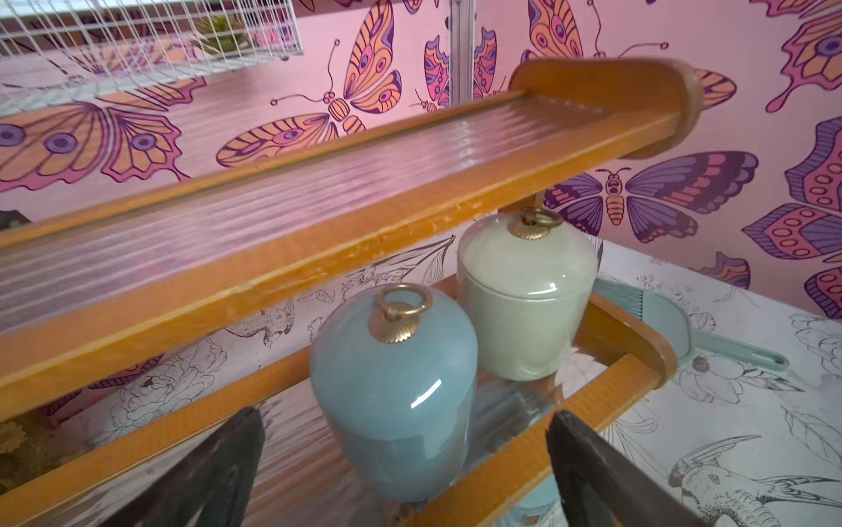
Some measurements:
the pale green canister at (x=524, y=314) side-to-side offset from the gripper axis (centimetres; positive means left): -6.1
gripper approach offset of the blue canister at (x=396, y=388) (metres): 0.018
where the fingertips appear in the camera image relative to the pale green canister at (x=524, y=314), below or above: below
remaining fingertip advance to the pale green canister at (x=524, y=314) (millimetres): 63
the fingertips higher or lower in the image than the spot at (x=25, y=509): higher
